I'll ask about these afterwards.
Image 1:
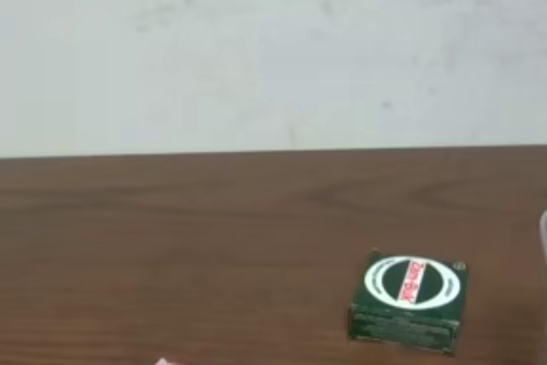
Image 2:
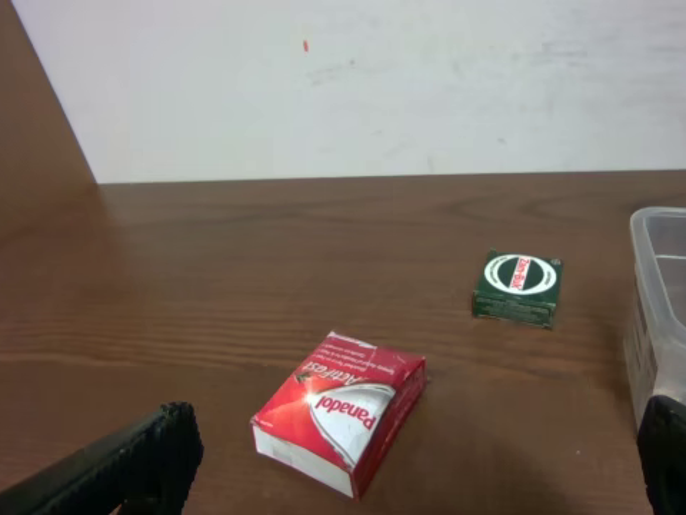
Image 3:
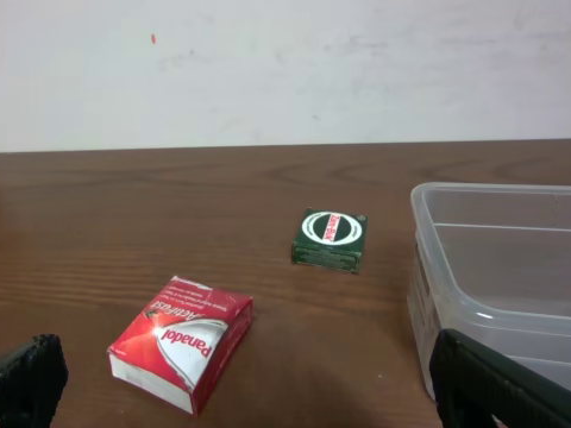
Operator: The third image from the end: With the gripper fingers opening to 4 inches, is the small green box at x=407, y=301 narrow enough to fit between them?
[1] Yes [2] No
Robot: 1
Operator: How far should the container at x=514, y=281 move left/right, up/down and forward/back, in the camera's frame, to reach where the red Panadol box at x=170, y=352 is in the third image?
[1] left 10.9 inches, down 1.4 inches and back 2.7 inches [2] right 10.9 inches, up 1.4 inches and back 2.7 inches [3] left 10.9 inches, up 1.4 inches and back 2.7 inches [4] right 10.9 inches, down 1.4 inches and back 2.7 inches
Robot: 1
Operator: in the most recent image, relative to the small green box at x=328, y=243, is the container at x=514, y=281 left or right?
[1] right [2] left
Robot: 1
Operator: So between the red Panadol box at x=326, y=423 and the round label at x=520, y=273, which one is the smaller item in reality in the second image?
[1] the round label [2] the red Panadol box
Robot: 1
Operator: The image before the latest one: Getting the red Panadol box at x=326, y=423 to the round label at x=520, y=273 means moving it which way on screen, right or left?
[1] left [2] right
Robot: 2
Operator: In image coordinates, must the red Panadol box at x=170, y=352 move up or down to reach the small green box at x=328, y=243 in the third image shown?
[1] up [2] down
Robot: 1
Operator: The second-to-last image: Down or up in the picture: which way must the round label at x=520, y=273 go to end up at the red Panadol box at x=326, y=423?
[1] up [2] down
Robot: 2
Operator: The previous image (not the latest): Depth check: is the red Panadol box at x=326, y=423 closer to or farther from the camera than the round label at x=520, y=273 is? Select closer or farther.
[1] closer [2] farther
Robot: 1
